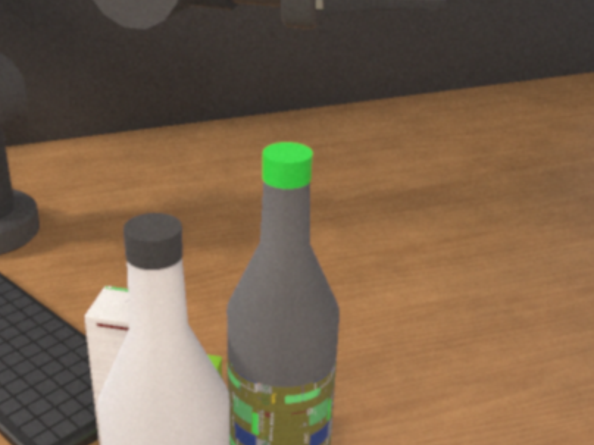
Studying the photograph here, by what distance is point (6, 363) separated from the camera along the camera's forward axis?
76.2 cm

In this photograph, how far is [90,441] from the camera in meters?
0.693

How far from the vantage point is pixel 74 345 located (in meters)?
0.788

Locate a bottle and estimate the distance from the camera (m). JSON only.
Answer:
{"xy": [281, 363], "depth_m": 0.537}

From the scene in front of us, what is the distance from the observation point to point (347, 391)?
773 millimetres

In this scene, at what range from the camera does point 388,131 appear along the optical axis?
4.321ft

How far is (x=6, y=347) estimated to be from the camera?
2.565 ft

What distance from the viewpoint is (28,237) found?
38.56 inches

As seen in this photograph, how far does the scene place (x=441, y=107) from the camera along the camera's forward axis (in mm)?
1410

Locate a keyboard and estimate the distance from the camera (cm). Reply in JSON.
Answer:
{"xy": [6, 362], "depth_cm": 76.3}
